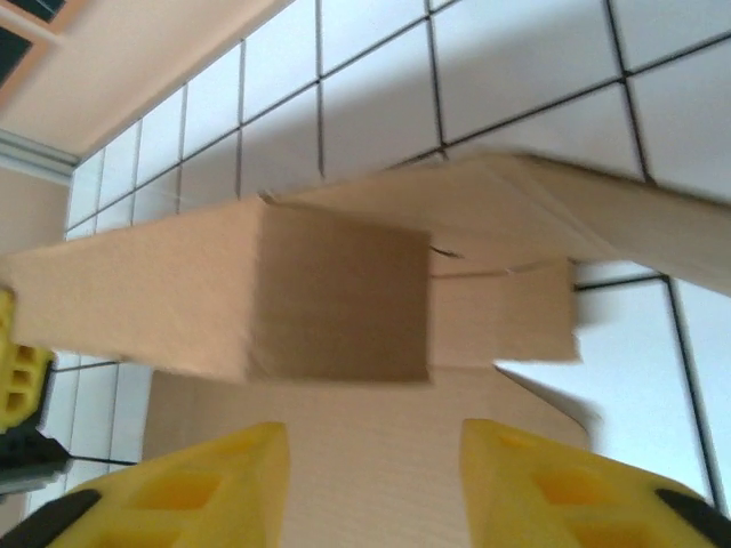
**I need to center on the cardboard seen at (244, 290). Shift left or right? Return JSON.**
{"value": "left"}

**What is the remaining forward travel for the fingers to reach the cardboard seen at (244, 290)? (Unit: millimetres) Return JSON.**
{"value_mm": 29}

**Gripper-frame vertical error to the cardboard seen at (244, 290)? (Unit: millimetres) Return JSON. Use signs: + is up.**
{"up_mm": 21}

